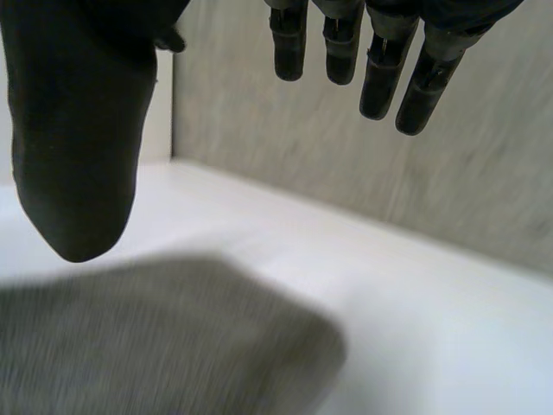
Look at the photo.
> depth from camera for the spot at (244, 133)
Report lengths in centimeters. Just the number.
74.6
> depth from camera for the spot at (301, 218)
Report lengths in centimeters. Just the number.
59.7
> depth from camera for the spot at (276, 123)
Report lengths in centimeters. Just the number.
69.2
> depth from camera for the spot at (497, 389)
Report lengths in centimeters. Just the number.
28.1
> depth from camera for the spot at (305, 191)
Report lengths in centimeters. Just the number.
68.9
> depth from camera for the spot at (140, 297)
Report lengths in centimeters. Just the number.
33.7
